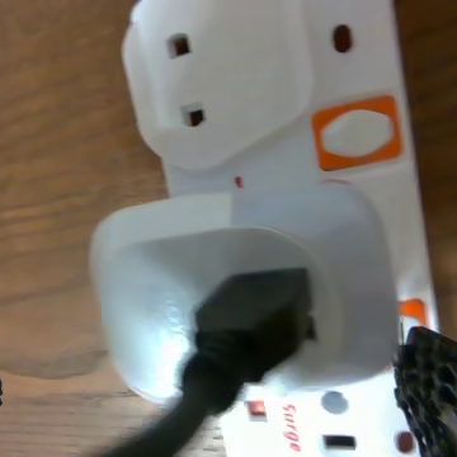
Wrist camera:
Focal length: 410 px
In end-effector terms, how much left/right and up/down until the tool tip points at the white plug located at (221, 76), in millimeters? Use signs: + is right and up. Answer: (+11, +62)
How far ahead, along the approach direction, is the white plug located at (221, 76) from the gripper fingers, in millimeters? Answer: 42
